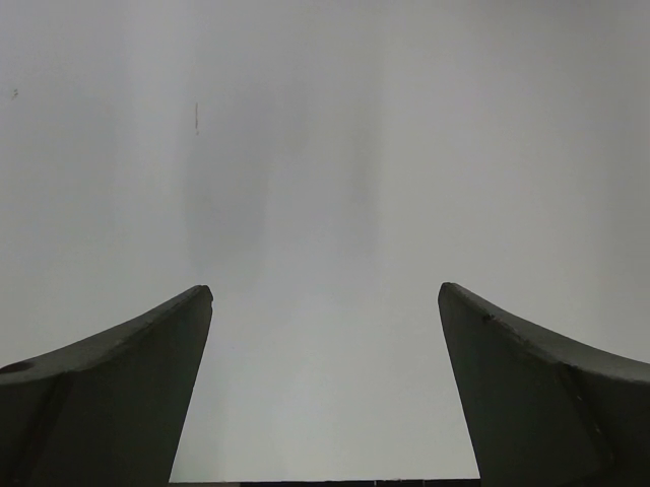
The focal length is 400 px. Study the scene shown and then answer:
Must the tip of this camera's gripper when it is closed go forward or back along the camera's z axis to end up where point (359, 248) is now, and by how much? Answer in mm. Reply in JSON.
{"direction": "forward", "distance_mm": 188}

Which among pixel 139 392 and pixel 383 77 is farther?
pixel 383 77

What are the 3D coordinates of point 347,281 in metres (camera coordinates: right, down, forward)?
(0.017, 0.030, 0.339)

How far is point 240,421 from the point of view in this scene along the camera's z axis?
0.344 m

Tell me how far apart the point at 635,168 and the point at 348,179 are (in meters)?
0.257

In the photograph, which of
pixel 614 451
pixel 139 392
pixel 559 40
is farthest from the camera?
pixel 559 40

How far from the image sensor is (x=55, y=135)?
308mm

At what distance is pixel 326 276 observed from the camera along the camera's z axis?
1.107 ft

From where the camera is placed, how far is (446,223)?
34.1 centimetres

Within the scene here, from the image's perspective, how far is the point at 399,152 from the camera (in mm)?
332

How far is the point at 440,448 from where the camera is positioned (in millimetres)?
363

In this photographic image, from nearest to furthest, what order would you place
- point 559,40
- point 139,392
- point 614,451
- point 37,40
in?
point 614,451 < point 139,392 < point 37,40 < point 559,40

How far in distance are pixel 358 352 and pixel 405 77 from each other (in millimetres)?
236

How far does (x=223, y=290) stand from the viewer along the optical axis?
0.331m

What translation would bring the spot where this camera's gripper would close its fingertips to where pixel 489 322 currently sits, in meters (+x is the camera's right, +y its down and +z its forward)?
(0.044, 0.002, -0.046)

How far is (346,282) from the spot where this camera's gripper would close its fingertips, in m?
0.191

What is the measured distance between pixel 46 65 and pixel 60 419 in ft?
1.106

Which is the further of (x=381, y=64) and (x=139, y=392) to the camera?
(x=381, y=64)

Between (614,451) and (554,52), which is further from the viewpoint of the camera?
(554,52)

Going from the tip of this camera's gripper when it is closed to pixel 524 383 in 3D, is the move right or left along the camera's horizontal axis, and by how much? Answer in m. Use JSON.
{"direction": "right", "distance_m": 0.044}

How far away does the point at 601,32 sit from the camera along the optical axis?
1.101 ft

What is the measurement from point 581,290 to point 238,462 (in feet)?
1.130

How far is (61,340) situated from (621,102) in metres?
0.517

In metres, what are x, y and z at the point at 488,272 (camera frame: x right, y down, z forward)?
(0.141, 0.023, 0.349)

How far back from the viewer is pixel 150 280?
32.5cm

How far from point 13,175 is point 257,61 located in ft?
0.693

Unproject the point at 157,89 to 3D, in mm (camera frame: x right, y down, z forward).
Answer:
(-135, -124, 311)
